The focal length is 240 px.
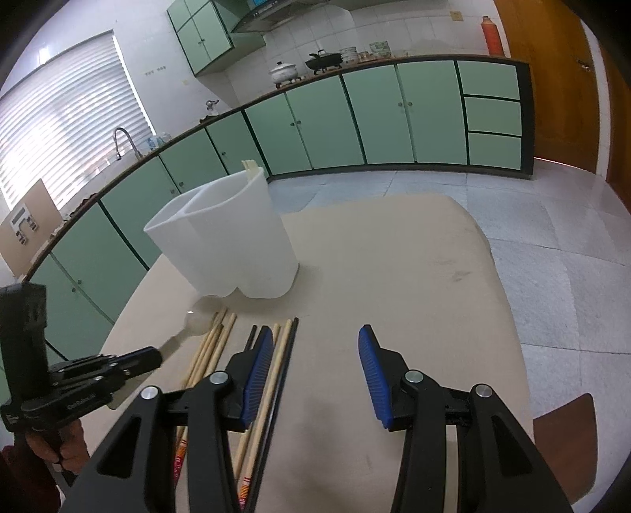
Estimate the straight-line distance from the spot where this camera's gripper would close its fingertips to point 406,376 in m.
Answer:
0.062

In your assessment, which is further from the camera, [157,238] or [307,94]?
[307,94]

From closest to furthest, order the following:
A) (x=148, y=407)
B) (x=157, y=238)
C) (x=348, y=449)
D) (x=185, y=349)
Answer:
(x=148, y=407) < (x=348, y=449) < (x=157, y=238) < (x=185, y=349)

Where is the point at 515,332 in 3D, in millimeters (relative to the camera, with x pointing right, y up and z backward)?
(158, -50, -138)

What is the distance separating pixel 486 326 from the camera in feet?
0.490

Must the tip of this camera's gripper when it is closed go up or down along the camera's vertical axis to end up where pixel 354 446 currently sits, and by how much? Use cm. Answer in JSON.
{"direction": "down", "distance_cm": 7.8}

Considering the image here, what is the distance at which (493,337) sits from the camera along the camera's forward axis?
0.460 ft

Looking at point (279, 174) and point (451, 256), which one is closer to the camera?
point (451, 256)

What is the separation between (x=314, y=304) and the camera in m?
0.226

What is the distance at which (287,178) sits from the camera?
200.3 cm

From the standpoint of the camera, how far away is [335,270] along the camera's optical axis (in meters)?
0.251

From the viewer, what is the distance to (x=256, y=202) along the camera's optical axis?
19.2cm

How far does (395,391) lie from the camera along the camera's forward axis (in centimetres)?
7.3

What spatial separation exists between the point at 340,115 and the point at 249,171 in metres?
1.508

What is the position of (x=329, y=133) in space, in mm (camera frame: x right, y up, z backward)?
(101, 951, -1523)

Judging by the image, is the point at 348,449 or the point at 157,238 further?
the point at 157,238

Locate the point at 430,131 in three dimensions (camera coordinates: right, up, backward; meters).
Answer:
(0.695, 0.828, -1.169)

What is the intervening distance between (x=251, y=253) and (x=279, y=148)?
1.897 m

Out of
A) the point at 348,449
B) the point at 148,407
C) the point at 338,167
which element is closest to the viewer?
the point at 148,407

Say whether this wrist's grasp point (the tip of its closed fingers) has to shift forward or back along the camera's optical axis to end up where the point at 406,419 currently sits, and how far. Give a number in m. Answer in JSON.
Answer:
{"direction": "back", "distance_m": 0.067}

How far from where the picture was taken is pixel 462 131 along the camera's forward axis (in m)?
1.055

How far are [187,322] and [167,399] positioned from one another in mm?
224

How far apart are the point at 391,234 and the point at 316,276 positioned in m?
0.098

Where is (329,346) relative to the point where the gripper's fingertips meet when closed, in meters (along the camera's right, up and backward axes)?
(0.010, -0.026, -0.059)

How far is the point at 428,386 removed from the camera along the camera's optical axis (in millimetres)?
70

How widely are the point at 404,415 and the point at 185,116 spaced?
2493 mm

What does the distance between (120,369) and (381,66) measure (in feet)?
5.274
